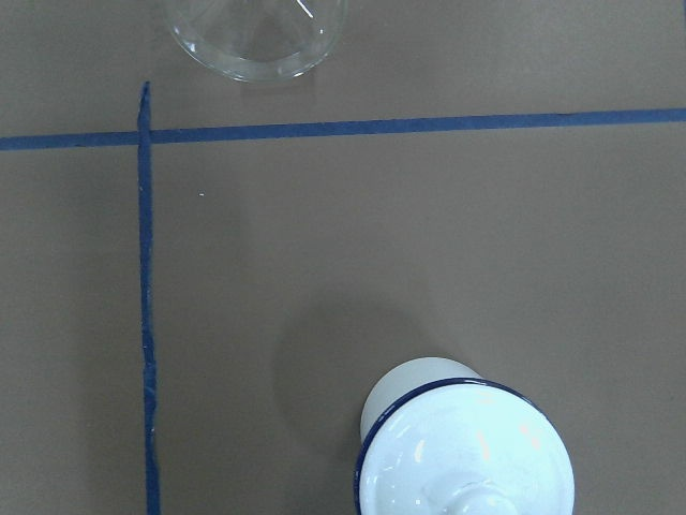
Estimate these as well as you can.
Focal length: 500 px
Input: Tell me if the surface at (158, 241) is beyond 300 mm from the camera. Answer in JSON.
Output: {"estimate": true}
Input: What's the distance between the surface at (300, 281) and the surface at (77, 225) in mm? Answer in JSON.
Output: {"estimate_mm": 165}
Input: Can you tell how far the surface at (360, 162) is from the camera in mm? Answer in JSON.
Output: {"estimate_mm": 357}
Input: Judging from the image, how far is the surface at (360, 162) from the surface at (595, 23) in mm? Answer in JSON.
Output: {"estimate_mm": 197}
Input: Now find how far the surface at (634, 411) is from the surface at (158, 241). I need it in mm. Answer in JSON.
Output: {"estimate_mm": 362}
